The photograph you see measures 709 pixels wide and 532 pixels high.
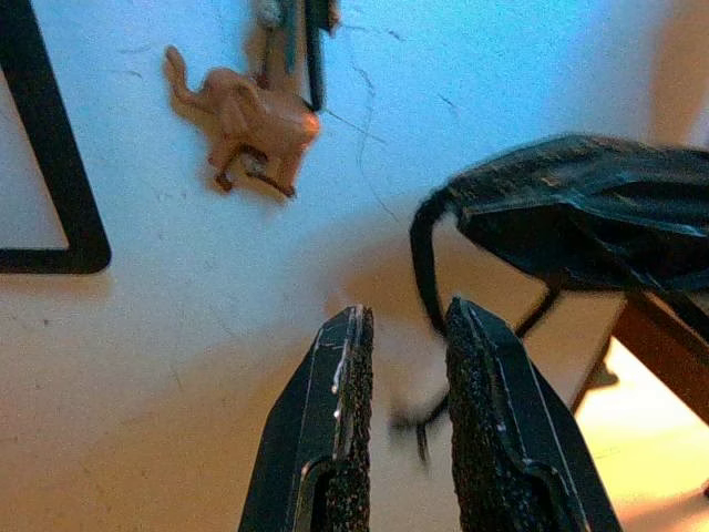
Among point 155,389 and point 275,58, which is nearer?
point 275,58

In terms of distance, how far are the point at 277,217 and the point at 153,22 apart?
0.060 metres

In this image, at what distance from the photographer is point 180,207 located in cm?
13.1

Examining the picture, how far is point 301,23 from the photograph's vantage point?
107 millimetres

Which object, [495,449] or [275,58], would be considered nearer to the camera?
[495,449]

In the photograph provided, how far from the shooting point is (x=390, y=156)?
140 mm

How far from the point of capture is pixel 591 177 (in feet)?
0.304

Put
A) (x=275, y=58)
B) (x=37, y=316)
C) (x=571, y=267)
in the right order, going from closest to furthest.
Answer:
1. (x=571, y=267)
2. (x=275, y=58)
3. (x=37, y=316)

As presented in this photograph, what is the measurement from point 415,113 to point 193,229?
2.98 inches

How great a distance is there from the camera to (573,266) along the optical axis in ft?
0.301

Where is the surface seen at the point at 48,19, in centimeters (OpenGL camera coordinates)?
(-6.8, 5.5, -9.9)

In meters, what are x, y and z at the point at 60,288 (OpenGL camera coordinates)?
(-0.089, -0.007, -0.134)

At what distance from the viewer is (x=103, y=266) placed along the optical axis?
0.129 meters

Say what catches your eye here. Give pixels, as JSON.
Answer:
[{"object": "thin dark cord", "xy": [423, 267]}]

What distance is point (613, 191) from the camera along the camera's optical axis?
9.0 centimetres

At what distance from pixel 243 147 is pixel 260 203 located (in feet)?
0.063

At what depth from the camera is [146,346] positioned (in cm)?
15.4

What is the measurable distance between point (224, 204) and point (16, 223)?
53 mm
